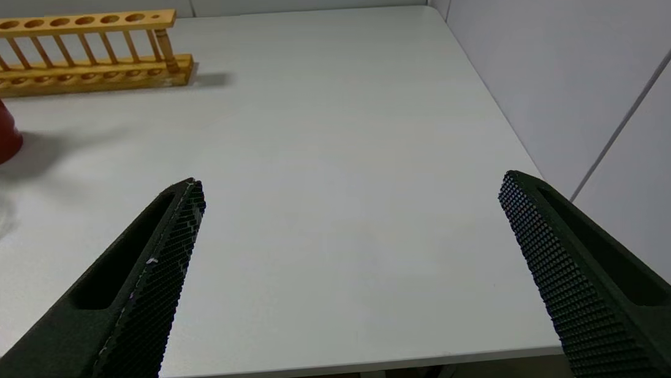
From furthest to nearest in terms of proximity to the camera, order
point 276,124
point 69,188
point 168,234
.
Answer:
point 276,124 > point 69,188 > point 168,234

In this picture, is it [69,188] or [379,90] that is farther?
[379,90]

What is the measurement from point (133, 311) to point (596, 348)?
94mm

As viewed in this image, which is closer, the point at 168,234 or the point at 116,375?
the point at 116,375

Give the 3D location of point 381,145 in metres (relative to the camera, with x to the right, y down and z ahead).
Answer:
(0.051, -0.049, 0.453)

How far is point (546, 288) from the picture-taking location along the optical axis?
0.100 meters

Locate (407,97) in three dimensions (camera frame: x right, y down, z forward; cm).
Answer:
(9.2, -11.6, 52.0)

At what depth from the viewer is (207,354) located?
27.6cm

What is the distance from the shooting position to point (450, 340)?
285 mm

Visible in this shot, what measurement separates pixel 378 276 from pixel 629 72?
245 mm

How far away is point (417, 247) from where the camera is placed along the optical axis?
348mm

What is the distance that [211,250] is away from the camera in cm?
34.4

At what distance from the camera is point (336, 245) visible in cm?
34.8

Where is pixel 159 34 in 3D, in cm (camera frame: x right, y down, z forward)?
(-21.7, -18.9, 48.8)

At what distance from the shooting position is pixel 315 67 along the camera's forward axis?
0.571m

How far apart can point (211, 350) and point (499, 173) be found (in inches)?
12.73

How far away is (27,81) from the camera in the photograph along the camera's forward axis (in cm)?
51.4

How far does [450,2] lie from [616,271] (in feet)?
2.098

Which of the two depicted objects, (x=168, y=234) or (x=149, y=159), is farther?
(x=149, y=159)

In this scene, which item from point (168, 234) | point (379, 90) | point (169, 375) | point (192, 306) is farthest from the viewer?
point (379, 90)

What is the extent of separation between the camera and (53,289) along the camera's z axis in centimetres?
31.5

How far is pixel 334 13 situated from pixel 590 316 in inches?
27.23
